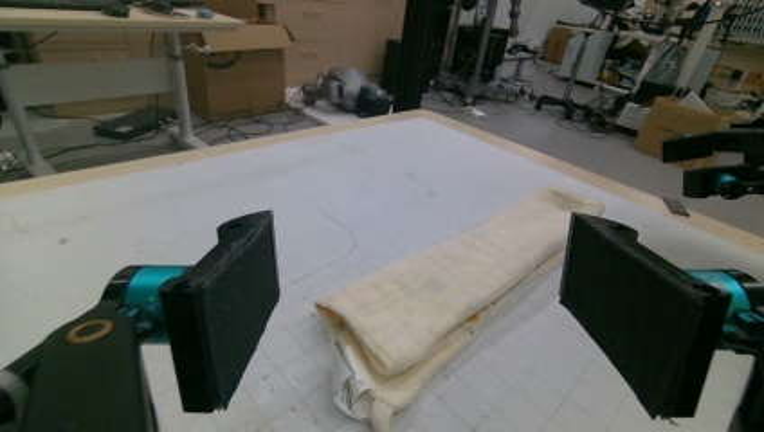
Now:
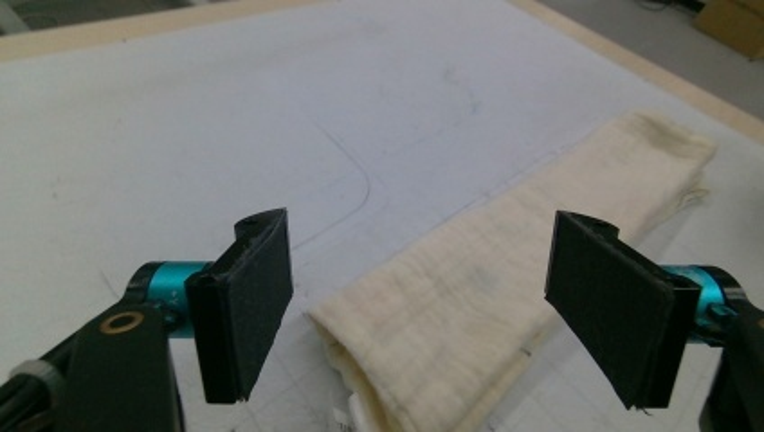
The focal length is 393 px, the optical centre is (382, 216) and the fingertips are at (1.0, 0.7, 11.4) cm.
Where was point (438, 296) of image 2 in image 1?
[404, 295]
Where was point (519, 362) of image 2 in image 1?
[464, 336]
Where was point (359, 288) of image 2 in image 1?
[349, 287]
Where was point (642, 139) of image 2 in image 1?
[552, 205]
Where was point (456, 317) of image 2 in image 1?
[416, 307]
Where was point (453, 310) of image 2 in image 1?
[414, 303]
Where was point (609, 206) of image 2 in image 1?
[527, 243]
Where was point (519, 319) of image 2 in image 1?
[459, 302]
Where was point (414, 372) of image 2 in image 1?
[387, 332]
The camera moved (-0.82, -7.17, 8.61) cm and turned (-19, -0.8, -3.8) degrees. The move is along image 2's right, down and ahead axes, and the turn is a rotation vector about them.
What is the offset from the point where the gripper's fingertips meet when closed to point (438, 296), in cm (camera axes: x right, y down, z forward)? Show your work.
Match in image 1: (404, 295)
Lens distortion: small
With the camera's turn undone = (404, 295) rotated by (19, 0.8, 3.8) degrees = (408, 165)
Shift in y = 165 − 296 = -131 px
Pixels from centre = 165 − 216 = -51 px
Depth = (focal length × move down − pixels from centre × move ahead) ÷ shift = (393 × (-7.17) − (-51) × 8.61) ÷ (-131) = (-2817.81 − (-439.11)) ÷ (-131) = -2378.7 ÷ (-131) = 18.2 cm
Right of the camera = (x − centre x) × depth ÷ focal length = (438 − 382) × 18.2 ÷ 393 = 2.6 cm
Down from the camera = (y − centre y) × depth ÷ focal length = (296 − 216) × 18.2 ÷ 393 = 3.7 cm
From the fingertips = (right, down, depth) − fingertips = (2.6, 3.7, 18.2) − (1.0, 0.7, 11.4) = (1.6, 3.0, 6.8) cm
Would closing now pinch that exact spot? no
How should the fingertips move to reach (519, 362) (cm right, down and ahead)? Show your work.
Match in image 1: (464, 336)
Lens distortion: small
With the camera's turn undone = (464, 336) rotated by (19, 0.8, 3.8) degrees = (462, 207)
Shift in y = 207 − 362 = -155 px
Pixels from centre = 207 − 216 = -9 px
Depth = (focal length × move down − pixels from centre × move ahead) ÷ shift = (393 × (-7.17) − (-9) × 8.61) ÷ (-155) = (-2817.81 − (-77.49)) ÷ (-155) = -2740.32 ÷ (-155) = 17.7 cm
Right of the camera = (x − centre x) × depth ÷ focal length = (519 − 382) × 17.7 ÷ 393 = 6.2 cm
Down from the camera = (y − centre y) × depth ÷ focal length = (362 − 216) × 17.7 ÷ 393 = 6.6 cm
From the fingertips = (right, down, depth) − fingertips = (6.2, 6.6, 17.7) − (1.0, 0.7, 11.4) = (5.2, 5.9, 6.3) cm
Would closing now pinch that exact spot? no
